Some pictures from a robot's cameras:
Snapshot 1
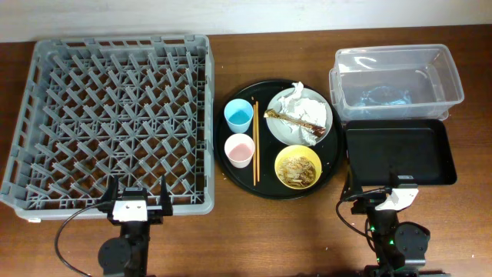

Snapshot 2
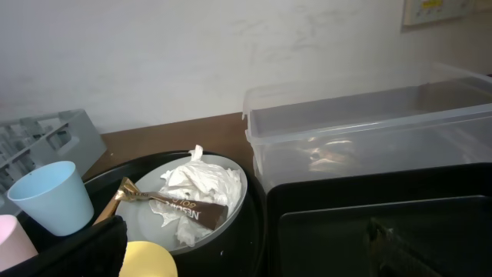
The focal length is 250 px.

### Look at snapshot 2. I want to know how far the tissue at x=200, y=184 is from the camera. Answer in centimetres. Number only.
33.5

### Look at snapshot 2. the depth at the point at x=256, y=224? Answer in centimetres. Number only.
30.3

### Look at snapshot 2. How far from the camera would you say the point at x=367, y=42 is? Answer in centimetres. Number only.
54.8

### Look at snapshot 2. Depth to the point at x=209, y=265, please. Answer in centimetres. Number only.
26.8

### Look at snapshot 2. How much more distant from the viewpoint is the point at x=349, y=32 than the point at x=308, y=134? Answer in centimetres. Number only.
26.6

